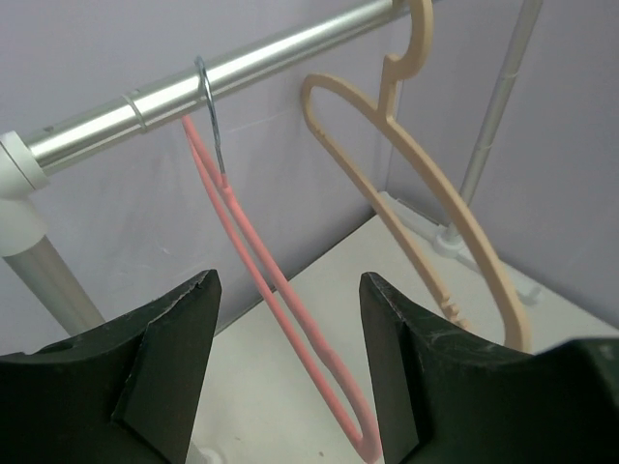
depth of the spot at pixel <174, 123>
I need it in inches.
Around 16.4 in.
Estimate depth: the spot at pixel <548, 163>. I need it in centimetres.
Roughly 58.3 cm.
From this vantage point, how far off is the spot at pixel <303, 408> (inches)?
Roughly 22.1 in from the viewpoint.
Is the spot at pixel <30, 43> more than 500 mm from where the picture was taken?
no
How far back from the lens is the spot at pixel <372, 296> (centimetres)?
Somewhere near 11.8 cm.
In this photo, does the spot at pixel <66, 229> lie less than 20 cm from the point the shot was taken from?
no
